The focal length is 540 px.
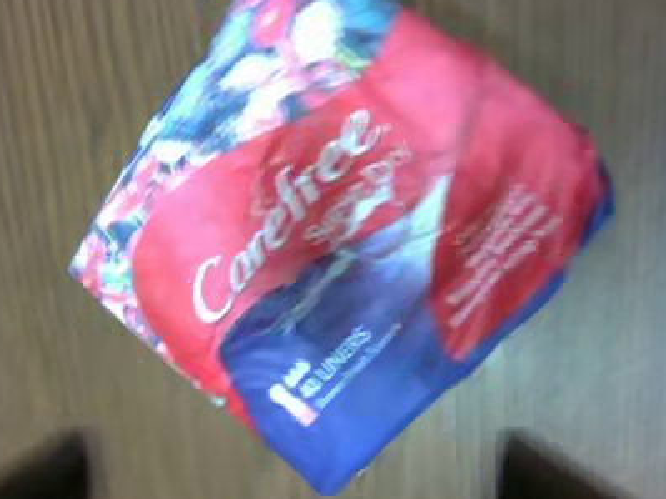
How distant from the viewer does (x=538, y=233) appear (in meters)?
0.148

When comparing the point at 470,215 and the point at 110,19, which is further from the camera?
the point at 110,19

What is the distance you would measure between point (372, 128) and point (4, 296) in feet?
0.702

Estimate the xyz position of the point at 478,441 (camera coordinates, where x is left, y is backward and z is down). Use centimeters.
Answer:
(-5.5, -20.9, 7.4)

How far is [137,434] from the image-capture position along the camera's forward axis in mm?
249

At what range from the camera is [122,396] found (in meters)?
0.247

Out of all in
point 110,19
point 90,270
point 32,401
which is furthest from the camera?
point 32,401

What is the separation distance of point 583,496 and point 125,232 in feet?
0.447

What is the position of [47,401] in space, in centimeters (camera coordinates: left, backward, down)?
(14.4, -26.0, 7.7)

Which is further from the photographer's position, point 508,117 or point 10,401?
point 10,401

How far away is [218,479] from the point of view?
0.243 m

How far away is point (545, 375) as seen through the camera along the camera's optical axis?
199 mm

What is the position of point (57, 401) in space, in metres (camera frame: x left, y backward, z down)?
(0.138, -0.258, 0.076)

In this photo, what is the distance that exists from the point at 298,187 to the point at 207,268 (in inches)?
1.45

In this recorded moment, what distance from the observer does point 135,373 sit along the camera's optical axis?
0.243 metres

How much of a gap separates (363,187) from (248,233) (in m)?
0.035

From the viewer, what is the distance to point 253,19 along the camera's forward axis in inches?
5.56

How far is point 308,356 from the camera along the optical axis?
0.153 metres

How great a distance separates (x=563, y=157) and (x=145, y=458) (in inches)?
8.72

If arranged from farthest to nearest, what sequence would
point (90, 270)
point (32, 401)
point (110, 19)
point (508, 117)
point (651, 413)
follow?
1. point (32, 401)
2. point (110, 19)
3. point (651, 413)
4. point (90, 270)
5. point (508, 117)

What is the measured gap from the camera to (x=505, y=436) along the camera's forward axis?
20.6 cm

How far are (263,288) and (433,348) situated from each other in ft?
0.163
